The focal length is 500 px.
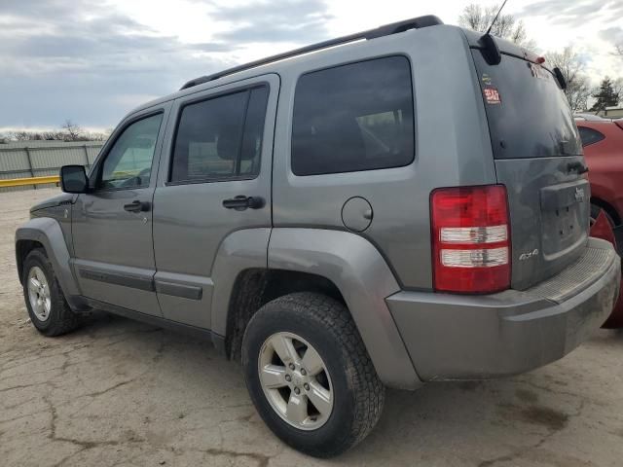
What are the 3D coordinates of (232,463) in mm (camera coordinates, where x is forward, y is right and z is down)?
(2447, -392, 1136)

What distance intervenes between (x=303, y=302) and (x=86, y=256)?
7.29ft

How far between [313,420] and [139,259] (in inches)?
64.5

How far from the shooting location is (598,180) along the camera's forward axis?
475 cm

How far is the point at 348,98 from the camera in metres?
2.34

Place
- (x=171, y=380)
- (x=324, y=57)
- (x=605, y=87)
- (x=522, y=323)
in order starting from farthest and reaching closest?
1. (x=605, y=87)
2. (x=171, y=380)
3. (x=324, y=57)
4. (x=522, y=323)

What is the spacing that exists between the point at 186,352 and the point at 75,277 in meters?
1.08

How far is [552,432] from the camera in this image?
101 inches

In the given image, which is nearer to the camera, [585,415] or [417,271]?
[417,271]

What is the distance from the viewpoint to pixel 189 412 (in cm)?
298

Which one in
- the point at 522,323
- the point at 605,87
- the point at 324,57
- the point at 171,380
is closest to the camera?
the point at 522,323

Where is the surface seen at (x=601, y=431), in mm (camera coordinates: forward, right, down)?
(2551, 1490, 1019)

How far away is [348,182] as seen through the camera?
2232mm

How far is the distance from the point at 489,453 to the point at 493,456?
3cm

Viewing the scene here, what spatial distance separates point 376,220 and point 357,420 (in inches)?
36.0

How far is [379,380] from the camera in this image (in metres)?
2.30

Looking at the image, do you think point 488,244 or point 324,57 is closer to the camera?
point 488,244

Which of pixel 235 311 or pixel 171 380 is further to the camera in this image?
pixel 171 380

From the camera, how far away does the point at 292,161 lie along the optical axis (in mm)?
2492

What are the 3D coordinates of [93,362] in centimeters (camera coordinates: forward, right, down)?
(383, -168, 100)

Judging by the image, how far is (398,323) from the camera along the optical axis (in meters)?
2.10

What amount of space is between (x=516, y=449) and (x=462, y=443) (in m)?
0.25

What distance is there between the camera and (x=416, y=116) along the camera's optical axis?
6.82 feet
